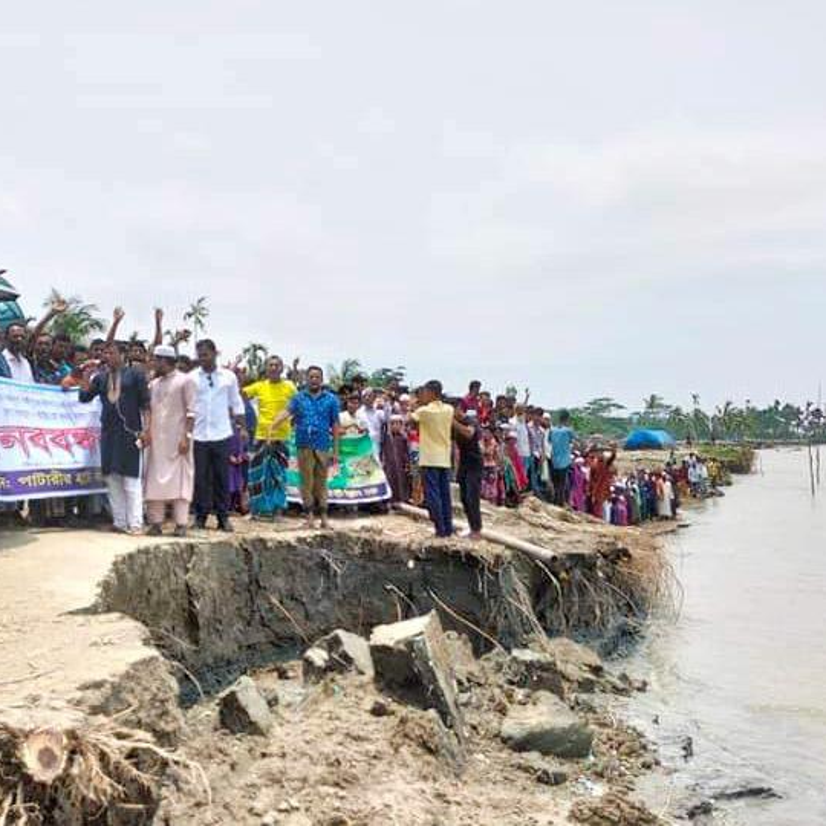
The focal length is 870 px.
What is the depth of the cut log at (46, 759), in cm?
280.7
